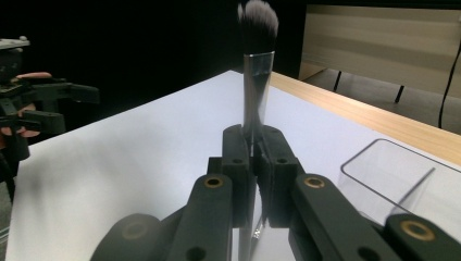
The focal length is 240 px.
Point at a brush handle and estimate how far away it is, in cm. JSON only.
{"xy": [258, 62], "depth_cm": 8.5}
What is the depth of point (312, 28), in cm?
156.2
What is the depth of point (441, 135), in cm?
37.2
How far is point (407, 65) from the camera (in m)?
1.224
